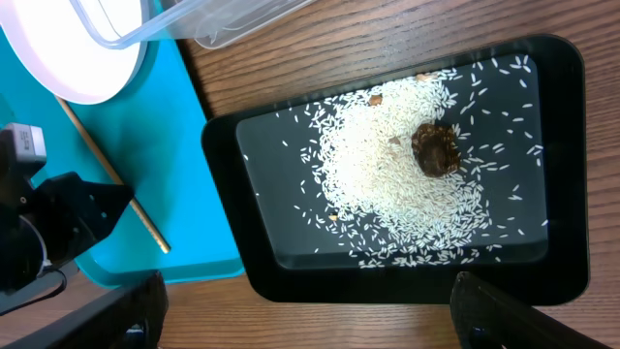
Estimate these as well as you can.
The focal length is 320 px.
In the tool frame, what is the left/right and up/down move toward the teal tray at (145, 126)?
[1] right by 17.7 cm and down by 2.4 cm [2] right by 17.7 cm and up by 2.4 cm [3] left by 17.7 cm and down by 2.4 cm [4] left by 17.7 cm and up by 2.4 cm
[3]
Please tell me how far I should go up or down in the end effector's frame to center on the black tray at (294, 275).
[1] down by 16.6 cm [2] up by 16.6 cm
[1]
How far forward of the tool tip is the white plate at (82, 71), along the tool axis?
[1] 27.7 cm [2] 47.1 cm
[1]
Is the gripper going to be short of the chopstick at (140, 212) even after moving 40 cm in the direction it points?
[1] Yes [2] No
[2]
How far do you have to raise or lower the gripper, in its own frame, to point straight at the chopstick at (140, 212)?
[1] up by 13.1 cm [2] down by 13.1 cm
[2]
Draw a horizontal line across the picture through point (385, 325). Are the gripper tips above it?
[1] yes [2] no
[1]
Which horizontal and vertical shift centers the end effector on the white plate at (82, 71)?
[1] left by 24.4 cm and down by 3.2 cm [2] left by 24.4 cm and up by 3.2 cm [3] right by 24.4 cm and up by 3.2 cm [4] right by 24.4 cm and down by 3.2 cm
[2]
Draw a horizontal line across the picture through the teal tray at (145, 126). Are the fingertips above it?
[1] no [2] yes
[1]
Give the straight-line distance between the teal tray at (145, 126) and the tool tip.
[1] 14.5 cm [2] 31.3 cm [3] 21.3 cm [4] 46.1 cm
[2]
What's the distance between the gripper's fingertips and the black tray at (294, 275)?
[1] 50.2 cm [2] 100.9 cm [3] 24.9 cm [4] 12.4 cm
[3]
